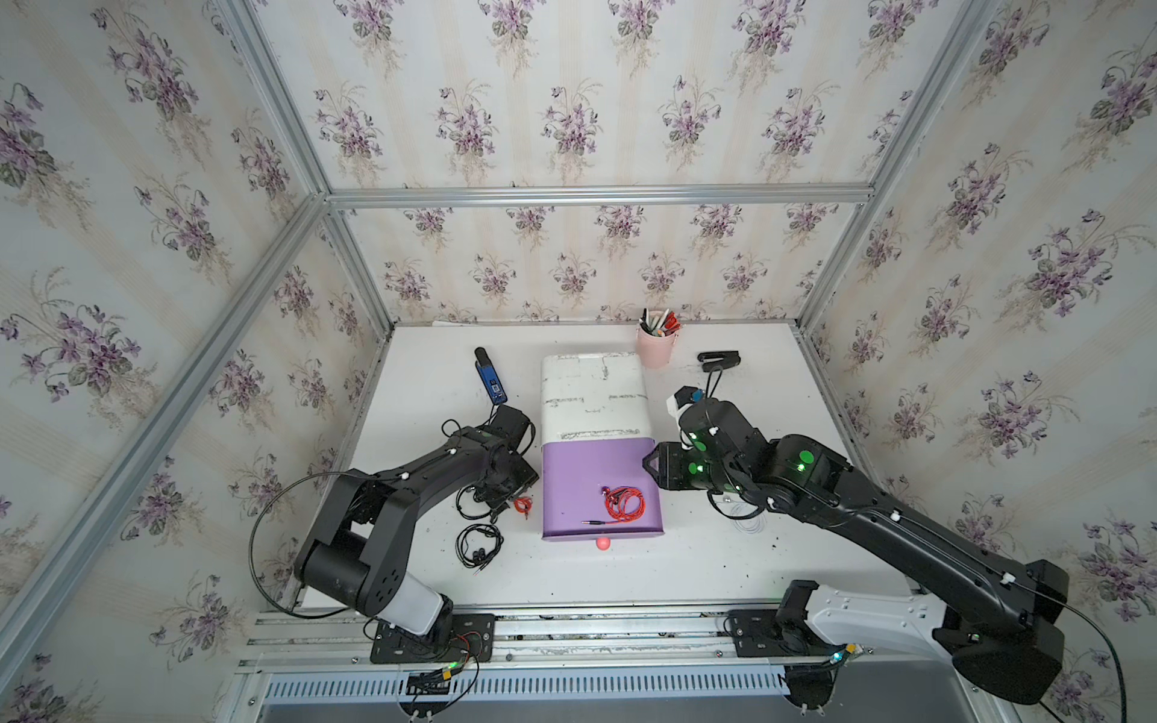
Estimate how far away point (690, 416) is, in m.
0.540
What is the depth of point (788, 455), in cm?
48.3
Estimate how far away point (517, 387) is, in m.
1.089
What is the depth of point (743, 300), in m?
1.234
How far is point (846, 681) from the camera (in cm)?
71.5
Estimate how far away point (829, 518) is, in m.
0.457
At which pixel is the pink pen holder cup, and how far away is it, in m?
(658, 332), 1.044 m
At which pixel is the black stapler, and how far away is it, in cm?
(726, 358), 113.0 cm
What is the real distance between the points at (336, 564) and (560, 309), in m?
0.886
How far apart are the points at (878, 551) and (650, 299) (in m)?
0.865
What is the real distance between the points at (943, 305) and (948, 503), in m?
0.361
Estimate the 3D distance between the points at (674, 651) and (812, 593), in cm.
24.9
